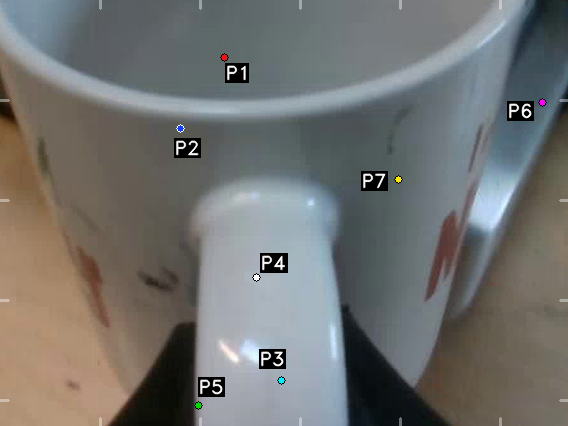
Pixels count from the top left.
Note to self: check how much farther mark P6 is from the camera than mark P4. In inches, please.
about 7.6 inches
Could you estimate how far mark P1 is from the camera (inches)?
about 6.7 inches
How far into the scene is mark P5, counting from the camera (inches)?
about 3.1 inches
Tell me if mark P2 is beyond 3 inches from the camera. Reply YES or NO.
YES
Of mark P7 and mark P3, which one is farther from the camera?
mark P7
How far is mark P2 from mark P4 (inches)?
about 0.8 inches
